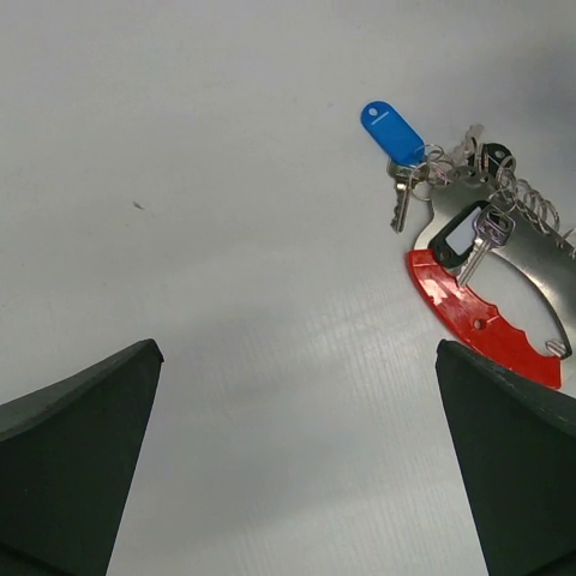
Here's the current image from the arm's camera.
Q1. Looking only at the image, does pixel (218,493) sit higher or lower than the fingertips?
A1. lower

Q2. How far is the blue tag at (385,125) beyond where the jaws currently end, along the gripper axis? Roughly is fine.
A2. 7 inches

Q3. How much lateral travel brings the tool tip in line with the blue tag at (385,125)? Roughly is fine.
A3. 2 inches to the right

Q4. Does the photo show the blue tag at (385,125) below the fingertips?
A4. no

